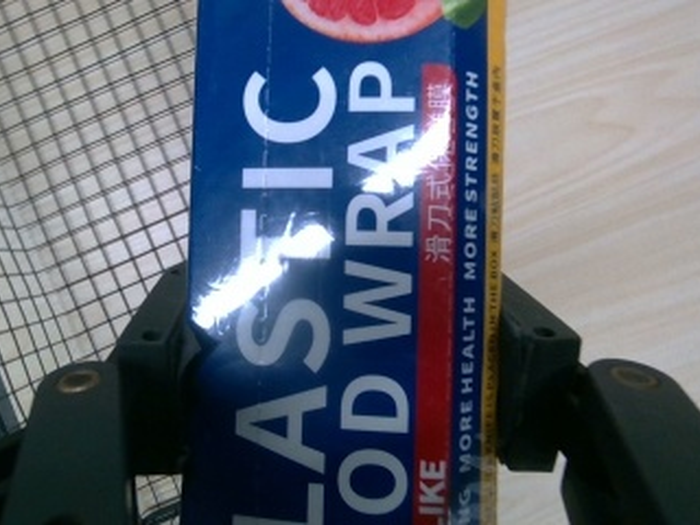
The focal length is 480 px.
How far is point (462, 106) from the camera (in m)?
0.07
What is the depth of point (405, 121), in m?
0.07
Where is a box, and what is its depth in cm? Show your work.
Position in the image: (333, 219)
Edge pixels: (190, 259), (498, 266)
Apparent size = sqrt((498 - 190)^2 + (266 - 259)^2) = 308 px
Real size: about 5.1 cm
Depth = focal length * real size / apparent size = 480 * 5.1 / 308 = 7.9 cm
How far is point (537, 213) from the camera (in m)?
0.26
